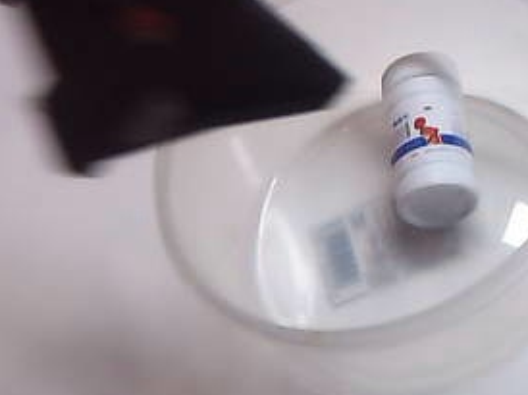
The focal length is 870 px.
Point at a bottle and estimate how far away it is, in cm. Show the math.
Pixel: (422, 93)
Edges: (420, 52), (439, 228)
Size in pixels = sqrt((439 - 420)**2 + (228 - 52)**2) = 177 px
Physical size ~ 7.0 cm
Distance from the camera = focal length * physical size / size in pixels = 870 * 7.0 / 177 = 34.4 cm
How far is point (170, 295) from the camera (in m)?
0.376
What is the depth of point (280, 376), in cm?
34.8
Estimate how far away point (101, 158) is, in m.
0.189
